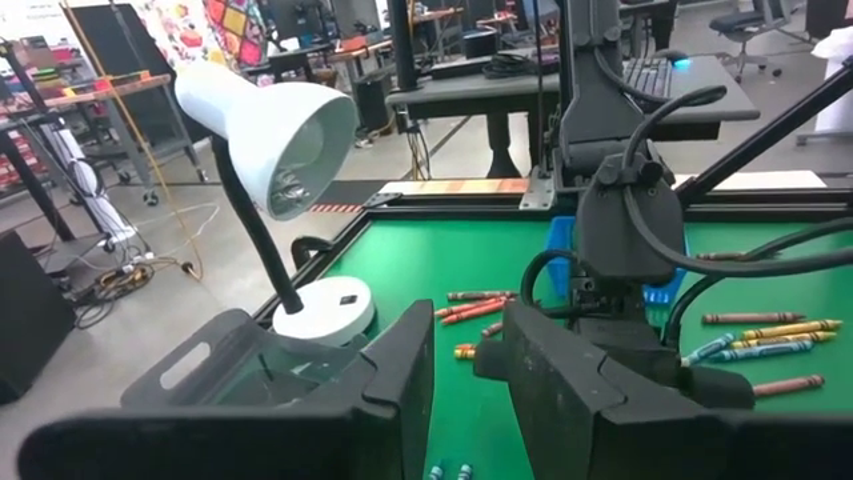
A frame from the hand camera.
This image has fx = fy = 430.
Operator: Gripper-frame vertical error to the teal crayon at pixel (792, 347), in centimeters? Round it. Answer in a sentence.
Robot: The TCP, moving up or down in the gripper's own frame to center on the teal crayon at pixel (792, 347), needs to go 17 centimeters down.
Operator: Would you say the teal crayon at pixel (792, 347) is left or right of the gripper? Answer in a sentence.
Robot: Relative to the gripper, the teal crayon at pixel (792, 347) is on the right.
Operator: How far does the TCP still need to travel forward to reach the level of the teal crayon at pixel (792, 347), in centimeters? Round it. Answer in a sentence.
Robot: Projected onto the approach axis, the distance from the fingertips to the teal crayon at pixel (792, 347) comes to 24 centimeters.
